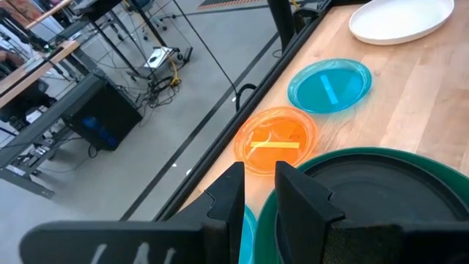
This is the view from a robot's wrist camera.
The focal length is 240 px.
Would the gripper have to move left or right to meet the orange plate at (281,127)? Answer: right
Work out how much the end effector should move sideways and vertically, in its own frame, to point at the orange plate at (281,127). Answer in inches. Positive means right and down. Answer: [3.0, 3.6]
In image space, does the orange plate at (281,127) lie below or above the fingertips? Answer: above
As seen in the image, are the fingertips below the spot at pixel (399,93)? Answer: yes
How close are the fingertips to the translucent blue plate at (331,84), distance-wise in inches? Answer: 17.1
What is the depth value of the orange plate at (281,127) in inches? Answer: 18.4
